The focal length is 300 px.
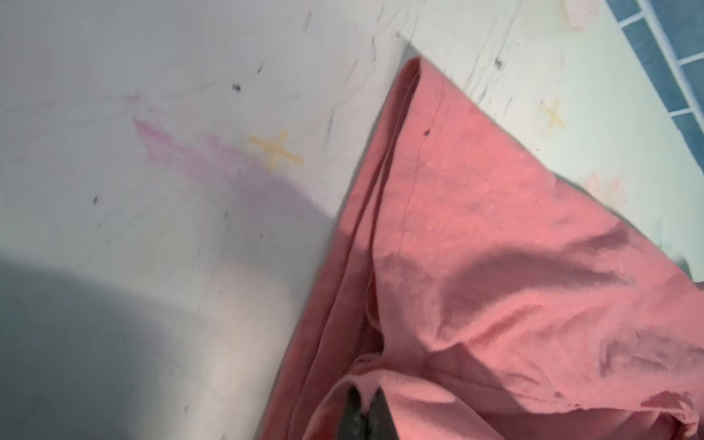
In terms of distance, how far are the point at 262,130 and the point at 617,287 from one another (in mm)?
262

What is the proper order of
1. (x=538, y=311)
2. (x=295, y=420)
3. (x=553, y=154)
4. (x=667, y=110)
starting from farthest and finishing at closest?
1. (x=667, y=110)
2. (x=553, y=154)
3. (x=538, y=311)
4. (x=295, y=420)

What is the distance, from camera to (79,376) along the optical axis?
10.3 centimetres

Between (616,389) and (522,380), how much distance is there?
10.9 centimetres

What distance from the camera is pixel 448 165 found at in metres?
0.160

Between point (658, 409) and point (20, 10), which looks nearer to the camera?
point (20, 10)

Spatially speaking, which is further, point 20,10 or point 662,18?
point 662,18

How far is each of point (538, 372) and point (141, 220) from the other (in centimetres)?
22.2

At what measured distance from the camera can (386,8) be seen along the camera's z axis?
150mm

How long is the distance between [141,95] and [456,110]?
0.463 ft

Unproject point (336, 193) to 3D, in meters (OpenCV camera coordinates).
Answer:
(-0.007, -0.011, 0.140)

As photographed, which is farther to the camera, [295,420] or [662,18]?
[662,18]

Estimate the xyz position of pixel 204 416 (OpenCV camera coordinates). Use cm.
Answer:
(-5.7, 7.1, 11.8)

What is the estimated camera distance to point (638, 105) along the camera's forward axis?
0.265 m

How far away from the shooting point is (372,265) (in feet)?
0.475

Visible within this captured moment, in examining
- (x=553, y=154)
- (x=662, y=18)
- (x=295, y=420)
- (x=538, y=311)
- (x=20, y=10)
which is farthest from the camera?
(x=662, y=18)

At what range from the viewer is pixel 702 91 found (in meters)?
0.266

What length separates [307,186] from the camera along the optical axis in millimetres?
135

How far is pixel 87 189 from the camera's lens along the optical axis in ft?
0.341

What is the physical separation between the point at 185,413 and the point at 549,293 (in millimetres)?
196

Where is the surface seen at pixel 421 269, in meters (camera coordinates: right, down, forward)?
(0.036, 0.024, 0.151)

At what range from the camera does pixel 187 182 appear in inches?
4.55

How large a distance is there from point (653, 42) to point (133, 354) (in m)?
0.414
